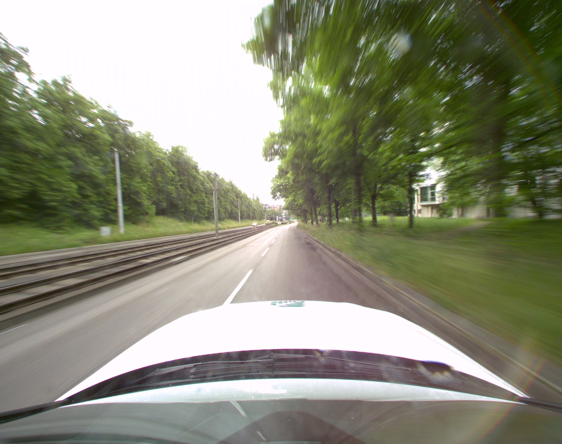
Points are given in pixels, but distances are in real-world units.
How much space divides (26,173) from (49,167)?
1974 millimetres

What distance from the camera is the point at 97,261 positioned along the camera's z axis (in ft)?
30.8

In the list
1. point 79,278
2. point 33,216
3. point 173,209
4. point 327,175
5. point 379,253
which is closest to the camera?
point 379,253

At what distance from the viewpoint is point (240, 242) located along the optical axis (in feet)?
57.8

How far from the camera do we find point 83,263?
347 inches

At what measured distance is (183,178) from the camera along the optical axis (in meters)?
43.8

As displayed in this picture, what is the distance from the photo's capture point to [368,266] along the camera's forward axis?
239 inches

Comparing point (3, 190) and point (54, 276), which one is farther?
point (3, 190)

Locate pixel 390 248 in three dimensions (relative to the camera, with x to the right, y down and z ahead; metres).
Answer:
(2.98, 0.77, 5.92)

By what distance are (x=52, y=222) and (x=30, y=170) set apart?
14.9 feet

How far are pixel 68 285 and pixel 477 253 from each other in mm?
9412

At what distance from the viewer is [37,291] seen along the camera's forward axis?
527cm

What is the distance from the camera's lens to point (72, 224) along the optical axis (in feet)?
68.6

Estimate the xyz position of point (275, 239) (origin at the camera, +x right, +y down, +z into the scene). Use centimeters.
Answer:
(-90, 166, 1895)

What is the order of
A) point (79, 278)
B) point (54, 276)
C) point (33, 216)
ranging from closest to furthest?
point (54, 276) < point (79, 278) < point (33, 216)

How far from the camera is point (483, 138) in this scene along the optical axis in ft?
11.4

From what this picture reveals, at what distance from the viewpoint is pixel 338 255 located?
347 inches

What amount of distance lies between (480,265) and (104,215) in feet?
109

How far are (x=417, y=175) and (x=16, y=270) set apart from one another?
77.9 feet

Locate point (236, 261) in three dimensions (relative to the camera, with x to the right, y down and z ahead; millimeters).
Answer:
(-1917, 1592, 8322)

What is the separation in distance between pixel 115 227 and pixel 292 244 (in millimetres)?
24400

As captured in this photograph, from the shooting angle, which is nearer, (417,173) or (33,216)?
(417,173)

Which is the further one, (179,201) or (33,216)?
(179,201)
